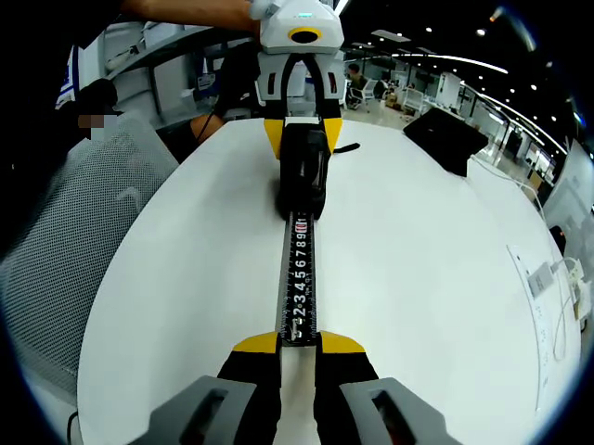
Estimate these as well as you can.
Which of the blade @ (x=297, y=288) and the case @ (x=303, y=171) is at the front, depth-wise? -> the blade
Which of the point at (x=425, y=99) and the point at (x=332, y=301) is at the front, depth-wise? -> the point at (x=332, y=301)
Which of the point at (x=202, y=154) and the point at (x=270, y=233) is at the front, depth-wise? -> the point at (x=270, y=233)
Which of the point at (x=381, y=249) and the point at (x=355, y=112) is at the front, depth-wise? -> the point at (x=381, y=249)
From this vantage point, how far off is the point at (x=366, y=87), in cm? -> 309.8 cm
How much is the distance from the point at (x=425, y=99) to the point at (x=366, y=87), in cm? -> 176.4 cm
